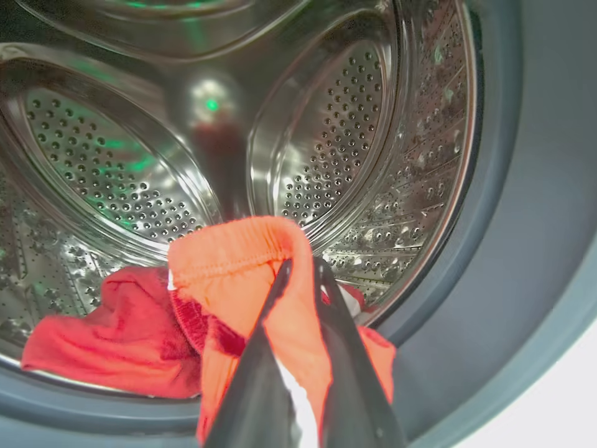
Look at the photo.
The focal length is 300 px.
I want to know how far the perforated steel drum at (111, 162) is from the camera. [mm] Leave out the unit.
414

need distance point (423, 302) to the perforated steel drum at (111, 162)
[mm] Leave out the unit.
427

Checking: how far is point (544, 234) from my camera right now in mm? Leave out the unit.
109

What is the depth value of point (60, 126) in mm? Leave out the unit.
387

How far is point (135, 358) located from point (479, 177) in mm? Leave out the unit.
220

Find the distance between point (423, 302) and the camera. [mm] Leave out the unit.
168

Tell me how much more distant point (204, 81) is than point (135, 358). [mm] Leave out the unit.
192

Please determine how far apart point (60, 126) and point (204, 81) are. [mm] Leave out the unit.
193

